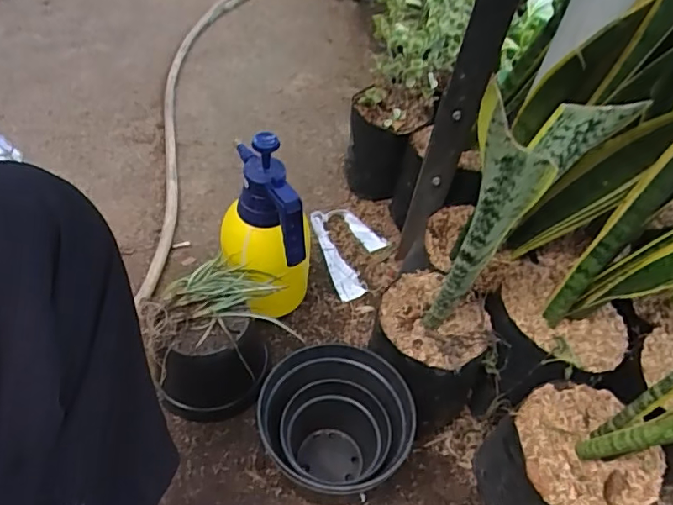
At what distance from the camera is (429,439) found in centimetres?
73.7

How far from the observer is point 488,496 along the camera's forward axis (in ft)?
2.133

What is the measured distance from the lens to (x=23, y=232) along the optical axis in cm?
35.0

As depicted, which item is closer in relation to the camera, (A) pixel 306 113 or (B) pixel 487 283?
(B) pixel 487 283

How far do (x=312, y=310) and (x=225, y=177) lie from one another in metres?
0.390

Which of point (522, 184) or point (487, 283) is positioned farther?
point (487, 283)

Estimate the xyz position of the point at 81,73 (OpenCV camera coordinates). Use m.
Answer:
(-0.603, -0.423, 1.255)

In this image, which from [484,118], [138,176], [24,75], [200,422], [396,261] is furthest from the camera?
[24,75]

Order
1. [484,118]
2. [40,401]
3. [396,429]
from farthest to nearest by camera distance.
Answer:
1. [396,429]
2. [484,118]
3. [40,401]

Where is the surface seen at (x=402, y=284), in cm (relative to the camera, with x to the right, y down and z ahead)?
(8.7, 4.3, 71.6)

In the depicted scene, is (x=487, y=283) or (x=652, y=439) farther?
(x=487, y=283)

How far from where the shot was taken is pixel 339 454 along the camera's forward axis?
0.687 m

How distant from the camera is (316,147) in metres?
1.188

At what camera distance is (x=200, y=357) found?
656 millimetres

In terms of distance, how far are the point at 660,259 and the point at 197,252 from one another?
68.9 cm

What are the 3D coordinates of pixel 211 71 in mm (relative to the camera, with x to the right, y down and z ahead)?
(-317, -457, 1352)

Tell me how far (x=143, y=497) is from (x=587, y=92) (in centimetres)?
55.4

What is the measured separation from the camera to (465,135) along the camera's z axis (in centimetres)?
74.0

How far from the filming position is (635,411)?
523mm

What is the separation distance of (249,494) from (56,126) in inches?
36.51

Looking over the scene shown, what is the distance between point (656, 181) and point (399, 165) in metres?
0.492

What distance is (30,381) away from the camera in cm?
33.8

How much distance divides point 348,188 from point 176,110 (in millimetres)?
468
